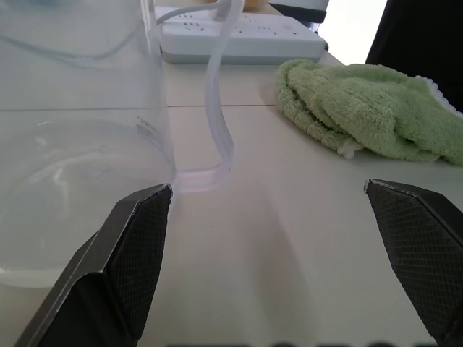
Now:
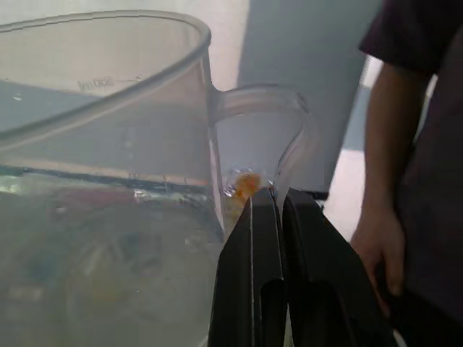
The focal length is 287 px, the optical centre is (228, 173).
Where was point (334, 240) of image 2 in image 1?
on the gripper
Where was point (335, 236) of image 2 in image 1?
on the gripper
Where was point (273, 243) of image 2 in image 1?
on the gripper
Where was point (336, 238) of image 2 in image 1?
on the gripper
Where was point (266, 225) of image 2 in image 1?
on the gripper
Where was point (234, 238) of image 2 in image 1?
on the gripper
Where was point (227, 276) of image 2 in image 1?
on the gripper
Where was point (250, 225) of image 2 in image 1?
on the gripper
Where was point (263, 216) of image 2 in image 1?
on the gripper
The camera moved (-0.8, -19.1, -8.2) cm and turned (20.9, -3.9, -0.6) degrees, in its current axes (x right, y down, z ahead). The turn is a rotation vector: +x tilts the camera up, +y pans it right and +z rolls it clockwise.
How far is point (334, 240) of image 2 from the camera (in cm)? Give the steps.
Match in image 1: it moves with the camera, so can't triangulate
Depth by eye ≈ 6.9 cm
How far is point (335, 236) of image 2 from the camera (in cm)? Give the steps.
Match in image 1: it moves with the camera, so can't triangulate
Depth by eye ≈ 7.1 cm
